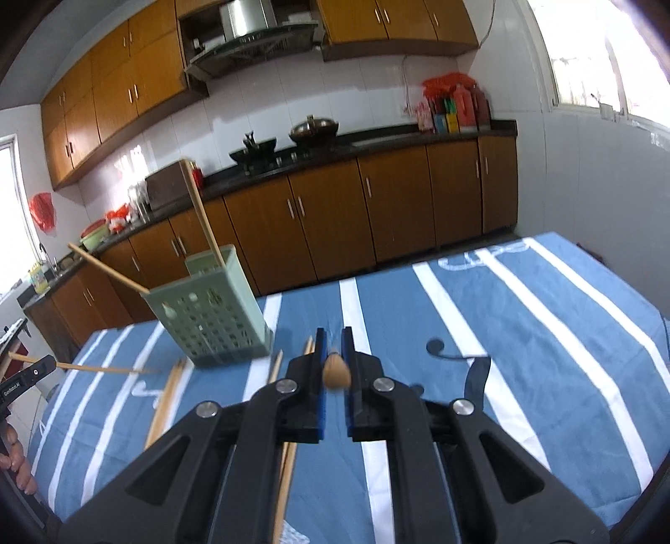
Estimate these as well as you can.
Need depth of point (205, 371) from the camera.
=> 322 mm.
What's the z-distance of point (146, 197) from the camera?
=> 1624 mm.
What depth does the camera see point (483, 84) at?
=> 1311 mm.
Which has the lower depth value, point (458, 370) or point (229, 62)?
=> Point (458, 370).
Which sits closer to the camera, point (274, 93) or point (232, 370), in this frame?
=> Point (232, 370).
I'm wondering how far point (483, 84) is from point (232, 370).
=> 2264 mm.
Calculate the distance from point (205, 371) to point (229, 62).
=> 1822 mm.
